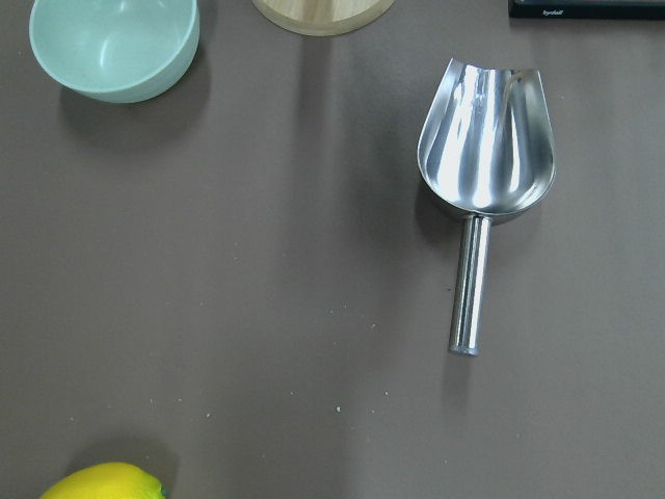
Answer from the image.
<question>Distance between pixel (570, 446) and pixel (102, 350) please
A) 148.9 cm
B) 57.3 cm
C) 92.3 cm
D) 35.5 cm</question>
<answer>D) 35.5 cm</answer>
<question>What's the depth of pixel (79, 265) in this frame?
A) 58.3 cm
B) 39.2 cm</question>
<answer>B) 39.2 cm</answer>
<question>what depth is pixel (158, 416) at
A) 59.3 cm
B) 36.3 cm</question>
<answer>B) 36.3 cm</answer>
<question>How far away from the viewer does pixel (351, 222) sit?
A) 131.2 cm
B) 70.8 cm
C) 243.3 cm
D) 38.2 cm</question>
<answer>D) 38.2 cm</answer>
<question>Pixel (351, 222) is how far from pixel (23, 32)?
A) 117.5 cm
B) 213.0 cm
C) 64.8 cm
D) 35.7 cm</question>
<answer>D) 35.7 cm</answer>
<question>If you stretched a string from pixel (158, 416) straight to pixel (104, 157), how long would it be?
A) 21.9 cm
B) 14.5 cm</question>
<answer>A) 21.9 cm</answer>
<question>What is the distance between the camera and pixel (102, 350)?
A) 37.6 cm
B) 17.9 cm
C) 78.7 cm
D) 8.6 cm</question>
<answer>A) 37.6 cm</answer>
